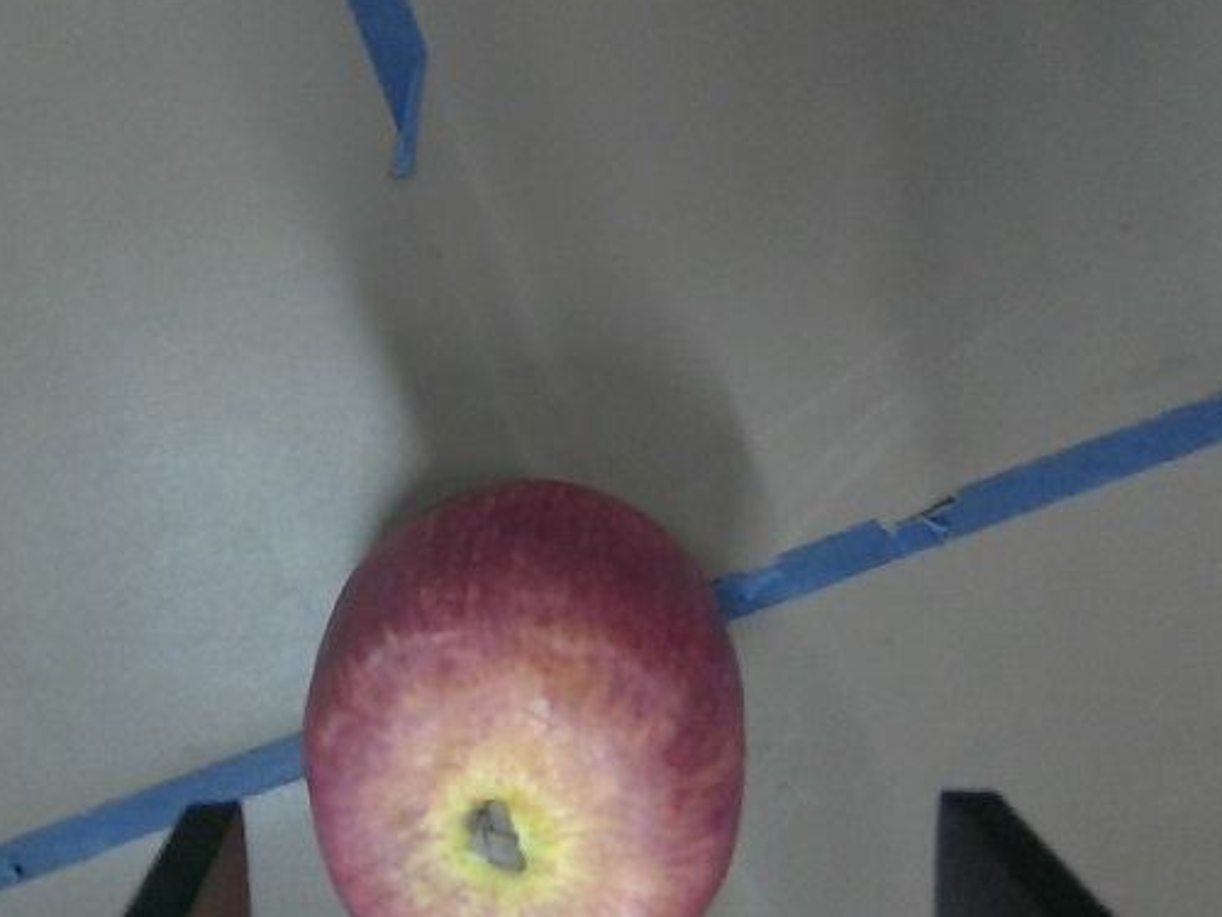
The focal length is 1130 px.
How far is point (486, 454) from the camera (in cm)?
21.6
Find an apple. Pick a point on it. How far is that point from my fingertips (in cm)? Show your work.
Where the fingertips would meet: at (583, 823), depth ≈ 16.0 cm
Apple: at (525, 708), depth ≈ 15.9 cm
Ahead = object depth - fingertip depth = 15.9 - 16.0 = -0.1 cm
Right of the fingertips ≈ -0.8 cm
Down from the fingertips ≈ -1.7 cm
Distance = √(ahead² + right² + down²) = √((-0.1)² + (-0.8)² + (-1.7)²) = 1.9 cm
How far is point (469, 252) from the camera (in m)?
0.207
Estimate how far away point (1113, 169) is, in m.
0.204
